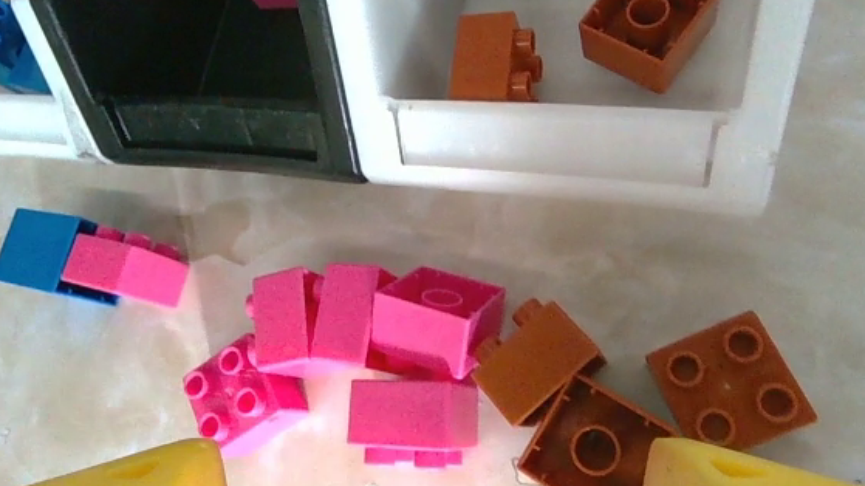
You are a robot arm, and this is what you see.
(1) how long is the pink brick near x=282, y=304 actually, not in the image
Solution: 1.3 inches
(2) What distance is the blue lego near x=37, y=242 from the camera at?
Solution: 9.7 inches
